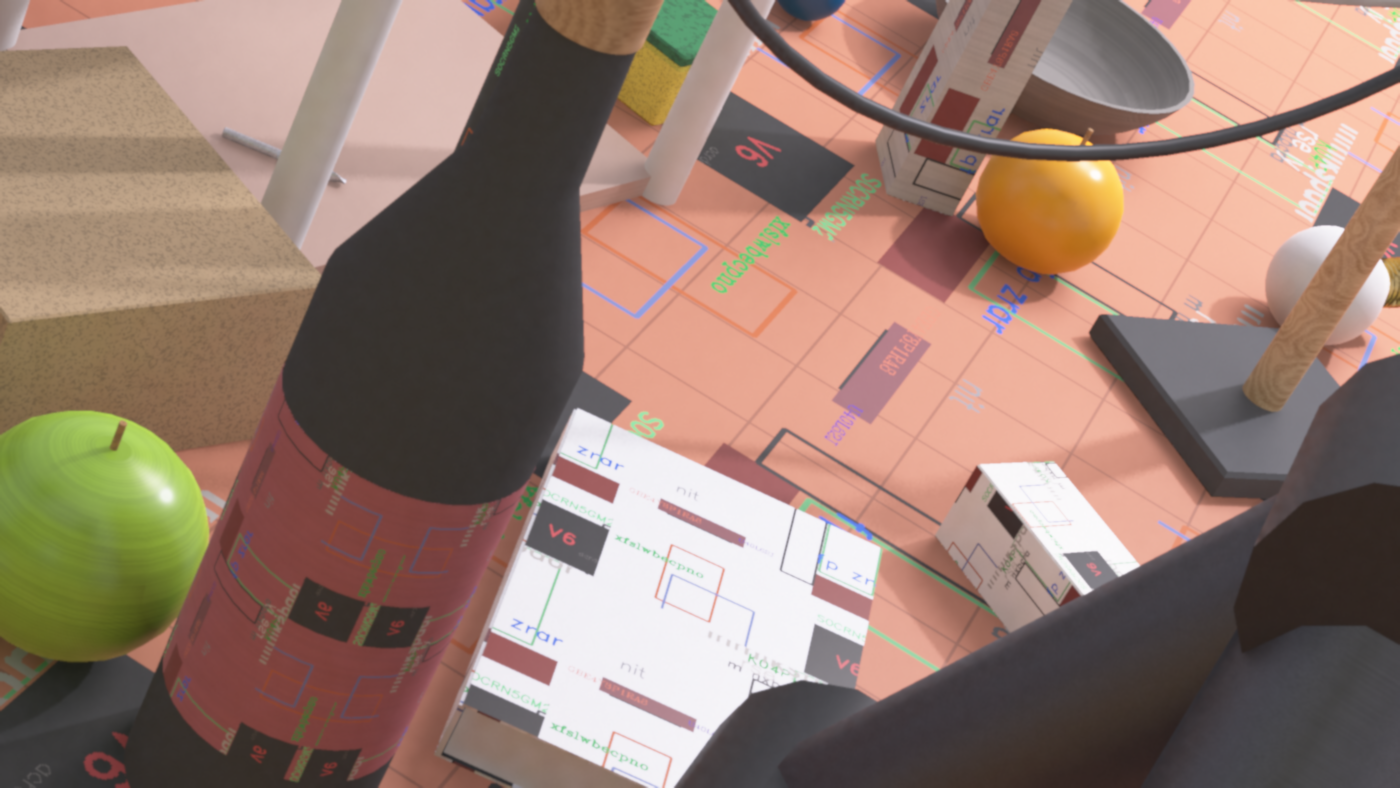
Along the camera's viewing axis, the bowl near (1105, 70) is 62 inches out.
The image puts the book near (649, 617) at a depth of 39 inches.
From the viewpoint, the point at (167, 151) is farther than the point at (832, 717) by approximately 8 inches.
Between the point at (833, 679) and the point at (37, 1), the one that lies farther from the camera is the point at (37, 1).
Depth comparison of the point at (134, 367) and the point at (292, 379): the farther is the point at (134, 367).
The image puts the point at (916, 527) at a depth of 46 inches.
